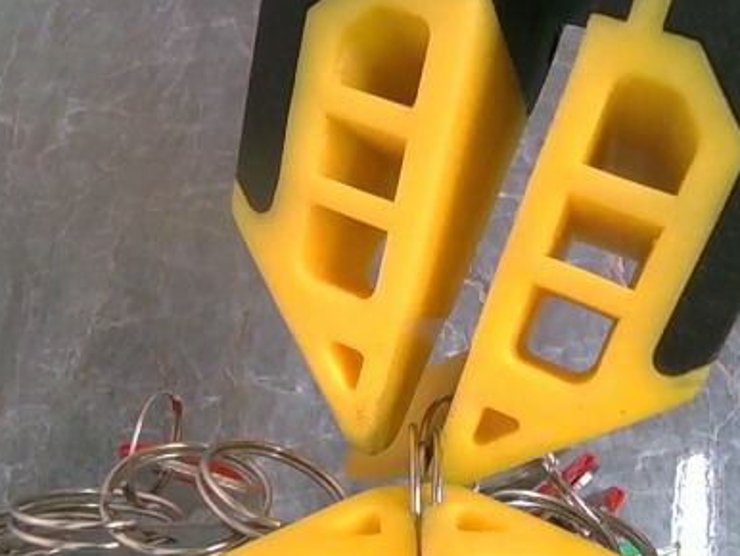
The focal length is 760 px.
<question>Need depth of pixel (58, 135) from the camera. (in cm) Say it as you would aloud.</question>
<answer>thirty-four centimetres</answer>
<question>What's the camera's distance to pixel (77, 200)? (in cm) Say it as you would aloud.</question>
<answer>thirty-two centimetres</answer>
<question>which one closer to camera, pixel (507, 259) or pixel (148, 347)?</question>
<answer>pixel (507, 259)</answer>
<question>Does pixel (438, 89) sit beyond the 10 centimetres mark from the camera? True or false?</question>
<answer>false</answer>
